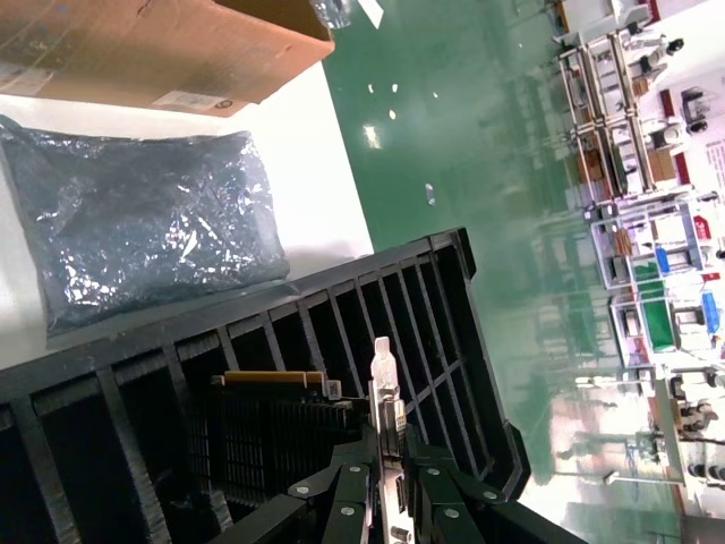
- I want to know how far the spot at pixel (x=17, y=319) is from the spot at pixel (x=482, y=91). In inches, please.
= 115.7
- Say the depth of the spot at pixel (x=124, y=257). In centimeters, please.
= 29.4
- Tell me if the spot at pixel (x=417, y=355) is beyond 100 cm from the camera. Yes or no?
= No.
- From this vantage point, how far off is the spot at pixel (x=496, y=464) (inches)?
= 19.7
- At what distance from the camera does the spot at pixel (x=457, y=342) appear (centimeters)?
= 49.5
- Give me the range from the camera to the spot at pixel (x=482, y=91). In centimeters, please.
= 278.3
